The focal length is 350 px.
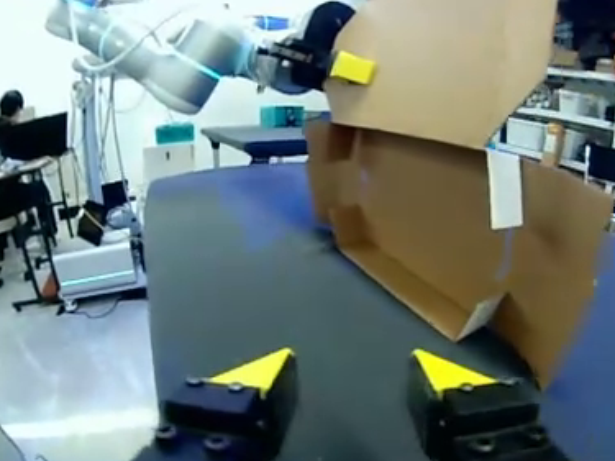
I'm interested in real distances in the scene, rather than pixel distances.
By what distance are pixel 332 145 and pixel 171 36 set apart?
1.128ft

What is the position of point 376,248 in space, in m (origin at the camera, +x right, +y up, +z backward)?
(0.078, -0.021, -0.383)

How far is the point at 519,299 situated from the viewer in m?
0.20

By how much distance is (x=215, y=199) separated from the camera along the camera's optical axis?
23.18 inches

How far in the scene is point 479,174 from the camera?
0.22 m

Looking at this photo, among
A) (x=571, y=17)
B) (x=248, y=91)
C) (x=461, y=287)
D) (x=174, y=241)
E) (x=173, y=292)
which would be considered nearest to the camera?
(x=461, y=287)

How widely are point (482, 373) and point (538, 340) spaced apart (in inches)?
1.75

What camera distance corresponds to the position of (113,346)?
50.11 inches

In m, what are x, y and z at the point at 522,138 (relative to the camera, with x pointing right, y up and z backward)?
(1.798, 0.779, -2.417)

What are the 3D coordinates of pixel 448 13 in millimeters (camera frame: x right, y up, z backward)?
(96, 155, -194)

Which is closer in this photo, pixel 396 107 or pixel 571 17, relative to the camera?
pixel 396 107

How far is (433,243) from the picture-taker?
28.8 centimetres

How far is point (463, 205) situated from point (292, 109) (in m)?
2.24

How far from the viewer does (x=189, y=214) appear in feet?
1.67

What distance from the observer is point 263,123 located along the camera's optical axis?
2464 millimetres

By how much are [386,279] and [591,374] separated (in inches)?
8.14

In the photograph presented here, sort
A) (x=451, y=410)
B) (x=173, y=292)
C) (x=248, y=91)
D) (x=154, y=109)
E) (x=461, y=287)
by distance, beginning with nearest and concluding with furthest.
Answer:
(x=451, y=410), (x=461, y=287), (x=173, y=292), (x=154, y=109), (x=248, y=91)

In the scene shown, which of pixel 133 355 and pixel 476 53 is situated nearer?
pixel 476 53

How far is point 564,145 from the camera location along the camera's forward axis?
201.1cm

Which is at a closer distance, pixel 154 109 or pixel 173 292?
pixel 173 292

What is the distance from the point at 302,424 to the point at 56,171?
2355 mm

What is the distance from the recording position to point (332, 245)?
404mm

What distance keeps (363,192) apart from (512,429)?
329mm
